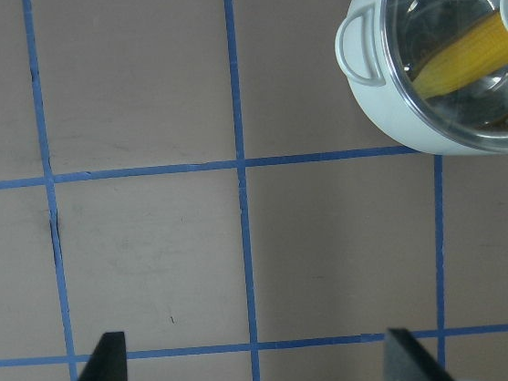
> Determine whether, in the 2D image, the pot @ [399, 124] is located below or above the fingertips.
The pot @ [399, 124] appears above the fingertips in the 2D image.
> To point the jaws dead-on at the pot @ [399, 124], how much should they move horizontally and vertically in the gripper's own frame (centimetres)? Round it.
The gripper should go 17 centimetres right and 9 centimetres up.
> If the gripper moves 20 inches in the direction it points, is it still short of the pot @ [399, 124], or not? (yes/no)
No
